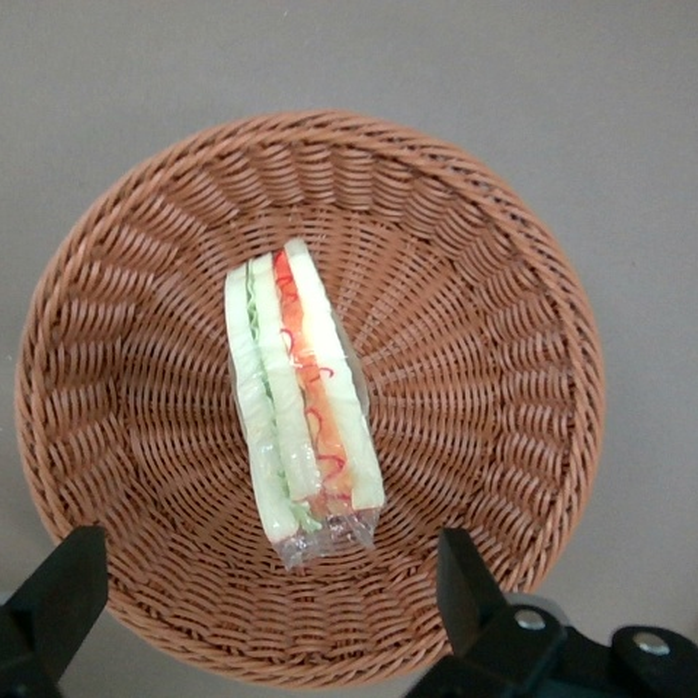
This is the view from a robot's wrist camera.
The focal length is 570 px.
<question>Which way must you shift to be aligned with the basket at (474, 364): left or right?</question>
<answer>right</answer>
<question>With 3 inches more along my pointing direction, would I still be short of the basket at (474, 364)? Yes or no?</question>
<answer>yes</answer>
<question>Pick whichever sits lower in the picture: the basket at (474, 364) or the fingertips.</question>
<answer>the fingertips</answer>
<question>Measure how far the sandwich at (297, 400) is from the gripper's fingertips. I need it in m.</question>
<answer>about 0.064 meters</answer>
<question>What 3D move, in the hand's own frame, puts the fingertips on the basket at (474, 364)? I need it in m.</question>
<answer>0.101 meters to the right, 0.022 meters up, 0.157 meters forward</answer>
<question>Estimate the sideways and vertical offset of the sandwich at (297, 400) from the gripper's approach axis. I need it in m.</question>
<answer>0.005 meters to the right, 0.026 meters up</answer>
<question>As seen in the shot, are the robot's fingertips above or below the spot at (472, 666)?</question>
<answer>above</answer>
